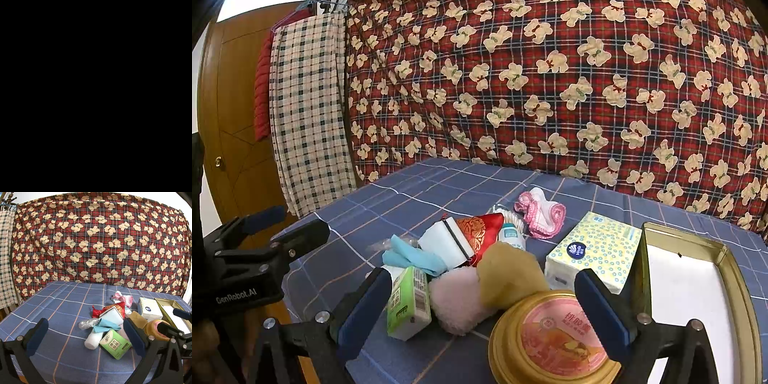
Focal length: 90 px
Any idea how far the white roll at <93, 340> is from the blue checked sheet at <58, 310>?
7.6 in.

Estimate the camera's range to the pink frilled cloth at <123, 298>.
14.8 in.

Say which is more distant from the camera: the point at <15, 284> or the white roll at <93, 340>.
The point at <15, 284>.

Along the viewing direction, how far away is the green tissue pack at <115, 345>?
6.8 in.

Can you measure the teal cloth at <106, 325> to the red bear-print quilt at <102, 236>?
19.7 in.

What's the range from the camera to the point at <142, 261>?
21.7 in.

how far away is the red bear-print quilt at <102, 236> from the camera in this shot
19.5 in.

